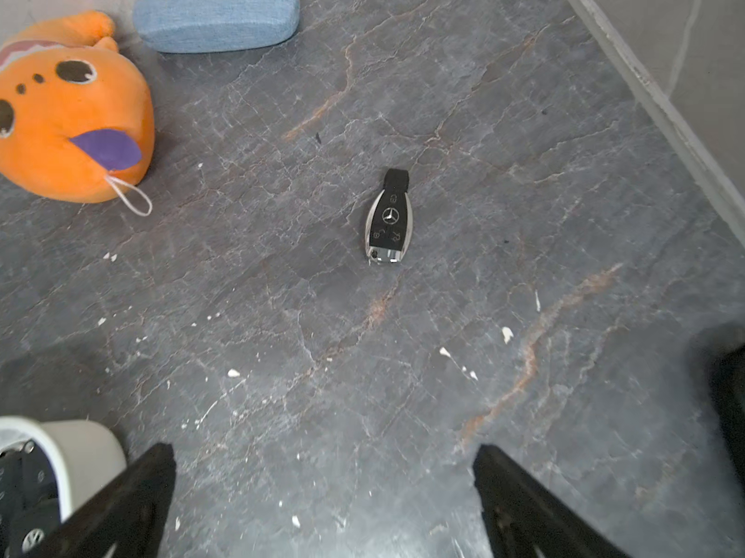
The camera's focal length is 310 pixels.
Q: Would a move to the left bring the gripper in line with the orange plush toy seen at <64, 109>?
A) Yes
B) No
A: A
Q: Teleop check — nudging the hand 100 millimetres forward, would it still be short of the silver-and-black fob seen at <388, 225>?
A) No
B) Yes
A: B
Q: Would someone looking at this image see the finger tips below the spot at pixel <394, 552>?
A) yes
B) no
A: B
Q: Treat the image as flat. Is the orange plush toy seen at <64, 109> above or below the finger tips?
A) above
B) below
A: A
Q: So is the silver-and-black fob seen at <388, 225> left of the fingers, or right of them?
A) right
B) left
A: A
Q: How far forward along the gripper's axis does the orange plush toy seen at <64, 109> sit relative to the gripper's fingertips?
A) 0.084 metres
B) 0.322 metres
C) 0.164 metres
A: C
